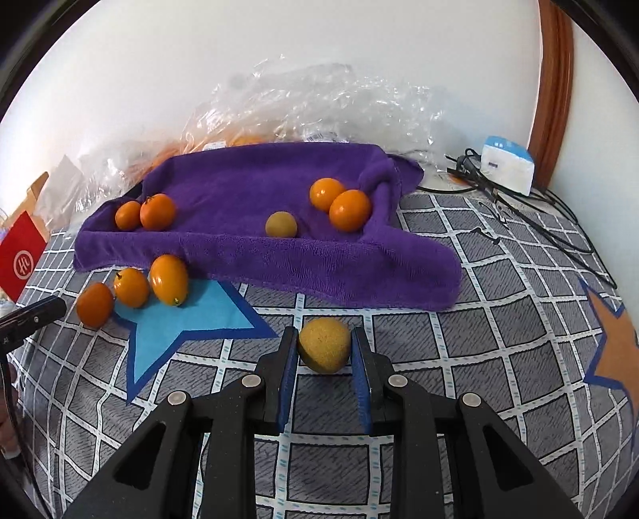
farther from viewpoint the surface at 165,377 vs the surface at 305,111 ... The surface at 305,111.
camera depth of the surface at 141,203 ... 255 mm.
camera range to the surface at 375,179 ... 195 mm.
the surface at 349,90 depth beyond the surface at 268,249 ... 158 mm.
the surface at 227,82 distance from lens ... 333 mm.
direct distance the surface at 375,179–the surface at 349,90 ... 233 mm.
